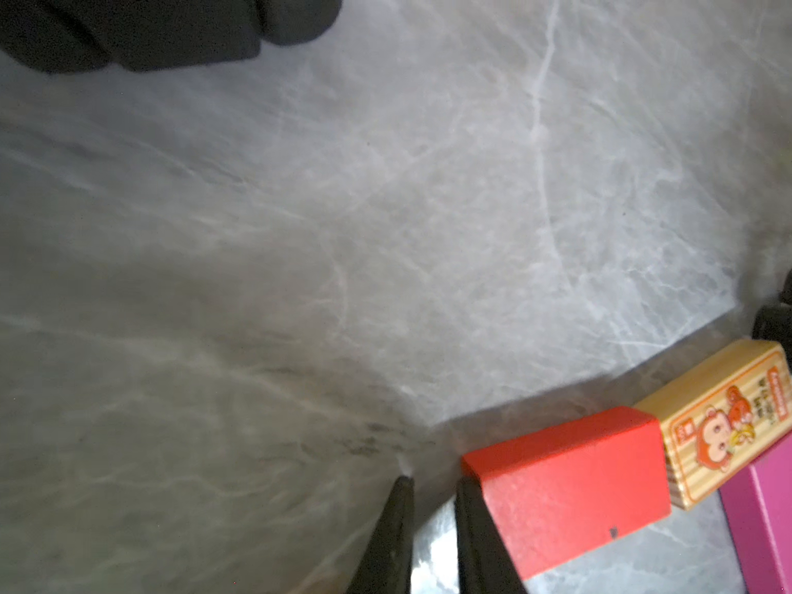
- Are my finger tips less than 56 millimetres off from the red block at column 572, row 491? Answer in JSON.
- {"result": true}
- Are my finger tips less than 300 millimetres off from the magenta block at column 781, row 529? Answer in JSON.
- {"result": true}
